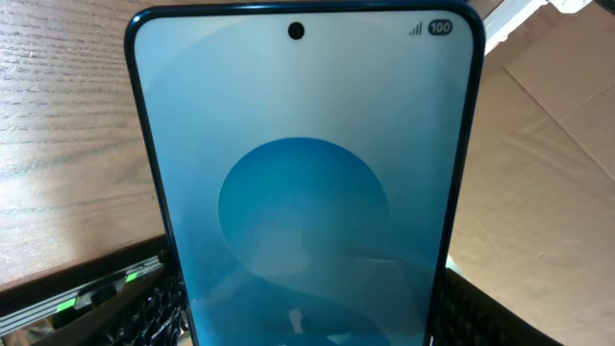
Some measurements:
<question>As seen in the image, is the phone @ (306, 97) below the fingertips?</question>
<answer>No.</answer>
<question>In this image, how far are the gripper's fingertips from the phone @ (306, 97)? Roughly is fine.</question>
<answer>It's 0.06 metres.</answer>
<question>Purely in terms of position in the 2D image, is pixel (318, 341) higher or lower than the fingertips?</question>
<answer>Pixel (318, 341) is lower in the 2D image.</answer>
